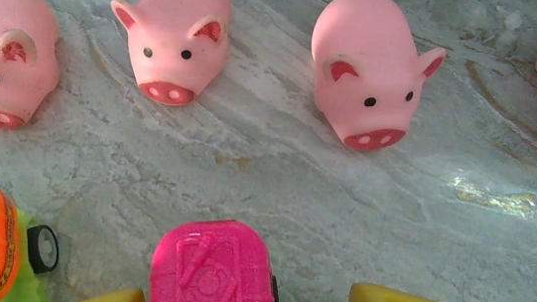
Could the gripper sweep through the whole left half of the photo and hit the pink pig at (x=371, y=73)?
=> No
Which way should the pink pig slide to reach the farther side edge of the photo, left or right?
=> Left
